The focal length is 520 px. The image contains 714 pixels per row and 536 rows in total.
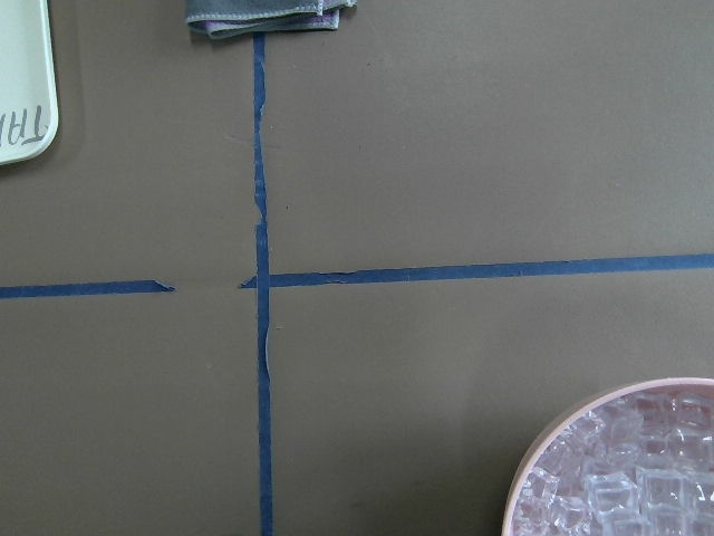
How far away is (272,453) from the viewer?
0.399 m

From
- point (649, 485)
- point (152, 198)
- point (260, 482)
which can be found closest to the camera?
point (649, 485)

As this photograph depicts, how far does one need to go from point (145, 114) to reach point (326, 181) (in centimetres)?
16.6

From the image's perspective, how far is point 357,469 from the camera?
1.277 feet

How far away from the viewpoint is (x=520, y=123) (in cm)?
39.0

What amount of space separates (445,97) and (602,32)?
125 mm

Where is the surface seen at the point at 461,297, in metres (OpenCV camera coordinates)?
(0.077, 0.023, 0.388)

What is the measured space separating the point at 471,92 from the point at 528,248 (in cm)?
12.8

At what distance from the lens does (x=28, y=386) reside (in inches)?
16.92

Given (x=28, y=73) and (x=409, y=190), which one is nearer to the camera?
(x=409, y=190)

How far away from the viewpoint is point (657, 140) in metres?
0.376

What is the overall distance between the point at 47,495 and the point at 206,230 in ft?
0.832

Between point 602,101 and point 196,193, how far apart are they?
0.322m

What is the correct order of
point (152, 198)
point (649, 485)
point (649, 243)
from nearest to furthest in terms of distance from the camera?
point (649, 485) < point (649, 243) < point (152, 198)

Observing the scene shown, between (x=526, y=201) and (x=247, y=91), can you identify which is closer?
(x=526, y=201)

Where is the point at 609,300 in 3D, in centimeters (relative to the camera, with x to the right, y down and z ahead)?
(18.2, 2.5, 37.4)

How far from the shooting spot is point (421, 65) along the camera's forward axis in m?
0.404

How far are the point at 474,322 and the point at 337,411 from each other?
0.408ft

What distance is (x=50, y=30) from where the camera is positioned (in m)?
0.450

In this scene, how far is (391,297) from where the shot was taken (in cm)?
39.5

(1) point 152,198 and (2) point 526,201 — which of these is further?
(1) point 152,198

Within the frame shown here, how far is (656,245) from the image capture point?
1.220ft

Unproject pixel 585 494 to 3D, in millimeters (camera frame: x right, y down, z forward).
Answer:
(140, 141, 319)
